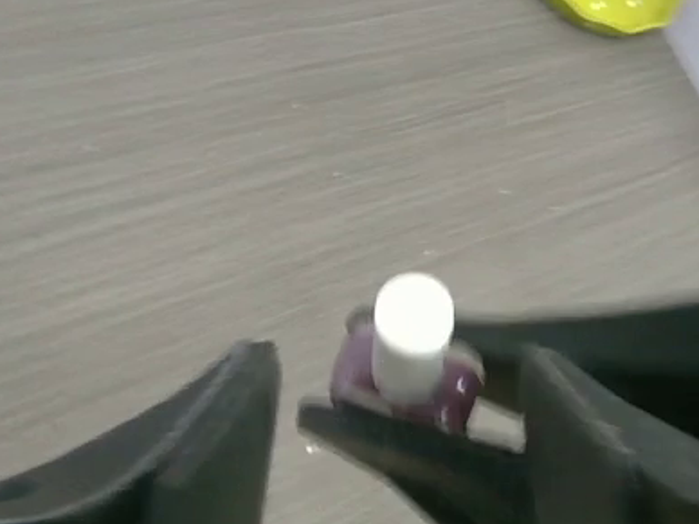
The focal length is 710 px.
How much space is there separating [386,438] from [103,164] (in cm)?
39.1

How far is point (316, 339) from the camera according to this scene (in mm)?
492

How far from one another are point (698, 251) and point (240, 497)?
603 mm

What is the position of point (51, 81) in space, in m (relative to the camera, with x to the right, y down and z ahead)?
(-0.205, -0.124, 0.509)

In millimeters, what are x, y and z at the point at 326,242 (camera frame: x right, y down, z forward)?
(-16, -14, 521)

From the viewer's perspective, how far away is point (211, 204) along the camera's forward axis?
50.8 cm

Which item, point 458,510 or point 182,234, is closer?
point 458,510

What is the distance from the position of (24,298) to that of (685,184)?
0.56m

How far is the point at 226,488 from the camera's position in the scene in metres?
0.11

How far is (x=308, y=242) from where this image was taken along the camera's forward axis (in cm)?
51.7

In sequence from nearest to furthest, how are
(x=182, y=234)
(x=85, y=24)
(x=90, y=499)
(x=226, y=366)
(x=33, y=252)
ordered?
(x=90, y=499), (x=226, y=366), (x=33, y=252), (x=182, y=234), (x=85, y=24)

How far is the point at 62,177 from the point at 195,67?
5.15 inches

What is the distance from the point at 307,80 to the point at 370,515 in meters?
0.33

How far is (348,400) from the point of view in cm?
17.1

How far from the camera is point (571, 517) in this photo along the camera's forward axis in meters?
0.10

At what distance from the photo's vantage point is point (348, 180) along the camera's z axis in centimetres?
54.5

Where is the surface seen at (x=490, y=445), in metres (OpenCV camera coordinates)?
(0.031, 0.041, 0.154)

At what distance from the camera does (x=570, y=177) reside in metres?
0.61

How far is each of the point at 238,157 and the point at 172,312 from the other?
0.415 ft

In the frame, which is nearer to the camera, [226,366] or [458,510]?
[226,366]

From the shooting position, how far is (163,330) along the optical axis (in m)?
0.47

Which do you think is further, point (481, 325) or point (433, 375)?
point (481, 325)

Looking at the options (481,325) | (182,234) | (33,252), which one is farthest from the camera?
(182,234)
